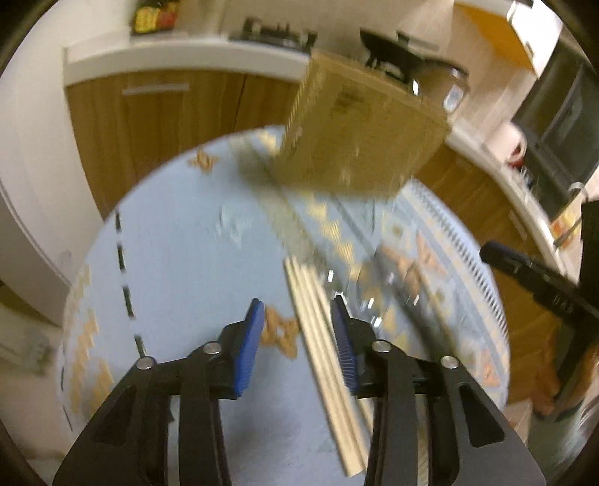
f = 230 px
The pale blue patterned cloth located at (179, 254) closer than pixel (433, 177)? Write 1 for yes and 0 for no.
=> 1
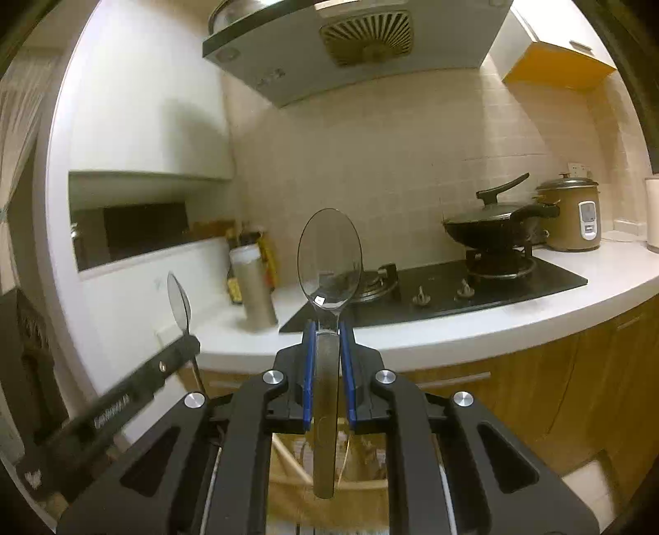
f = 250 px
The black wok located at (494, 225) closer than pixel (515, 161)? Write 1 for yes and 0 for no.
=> 1
